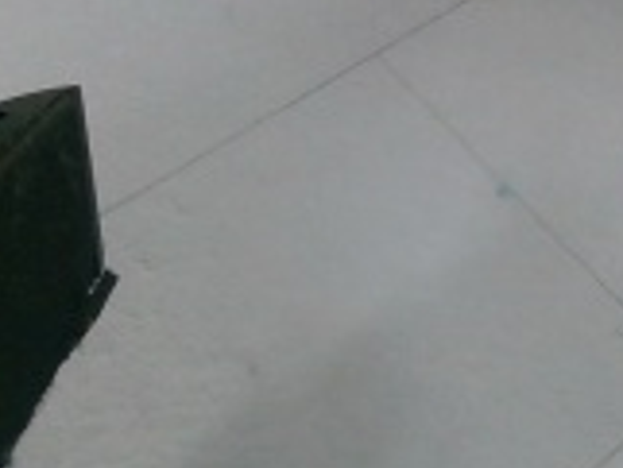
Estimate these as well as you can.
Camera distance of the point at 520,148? Around 0.169 m
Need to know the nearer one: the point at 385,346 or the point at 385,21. The point at 385,346
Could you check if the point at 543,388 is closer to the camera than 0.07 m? Nope
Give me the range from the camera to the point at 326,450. Around 0.142 m
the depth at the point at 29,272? Around 0.086 m
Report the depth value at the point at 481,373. Around 0.147 m
